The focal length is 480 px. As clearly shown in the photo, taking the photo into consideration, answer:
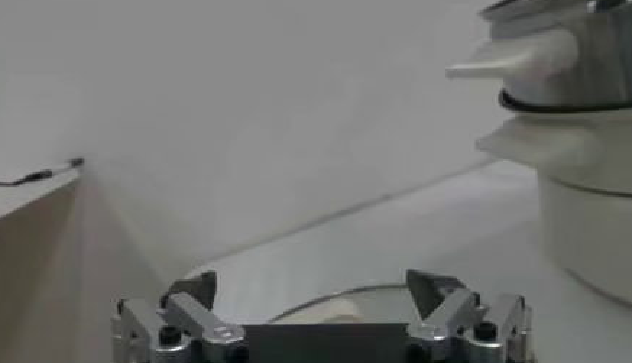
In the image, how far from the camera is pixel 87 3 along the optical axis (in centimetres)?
64.1

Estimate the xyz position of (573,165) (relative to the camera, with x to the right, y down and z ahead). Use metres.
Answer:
(0.156, -0.010, 0.296)

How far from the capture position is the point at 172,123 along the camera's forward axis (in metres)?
0.686

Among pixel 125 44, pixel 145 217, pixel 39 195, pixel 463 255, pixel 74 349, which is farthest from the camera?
pixel 74 349

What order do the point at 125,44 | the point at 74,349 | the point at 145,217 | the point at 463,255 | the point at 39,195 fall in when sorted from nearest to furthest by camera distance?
the point at 463,255, the point at 39,195, the point at 125,44, the point at 145,217, the point at 74,349

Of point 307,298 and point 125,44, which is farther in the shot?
point 125,44

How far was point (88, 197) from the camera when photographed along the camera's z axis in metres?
0.713

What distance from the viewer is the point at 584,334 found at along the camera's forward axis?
1.070 feet

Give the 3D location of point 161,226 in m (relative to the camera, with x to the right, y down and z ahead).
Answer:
(-0.241, 0.069, 0.727)

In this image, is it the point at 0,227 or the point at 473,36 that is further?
the point at 0,227

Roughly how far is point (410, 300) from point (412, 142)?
12.20 inches

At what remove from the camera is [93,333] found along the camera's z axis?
771 mm

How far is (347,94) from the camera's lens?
2.227 ft

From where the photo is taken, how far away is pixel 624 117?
26.7 cm

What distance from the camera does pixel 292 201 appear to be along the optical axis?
2.358ft

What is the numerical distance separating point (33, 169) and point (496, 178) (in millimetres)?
673

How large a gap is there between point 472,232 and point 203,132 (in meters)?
0.394

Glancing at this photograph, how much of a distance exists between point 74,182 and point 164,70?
226 mm

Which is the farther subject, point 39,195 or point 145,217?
point 145,217

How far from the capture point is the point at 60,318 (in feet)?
2.508

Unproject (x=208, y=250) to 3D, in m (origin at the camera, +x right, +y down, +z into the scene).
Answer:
(-0.168, 0.108, 0.738)

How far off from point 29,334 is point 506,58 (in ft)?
2.737

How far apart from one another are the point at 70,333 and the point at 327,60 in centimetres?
60.9
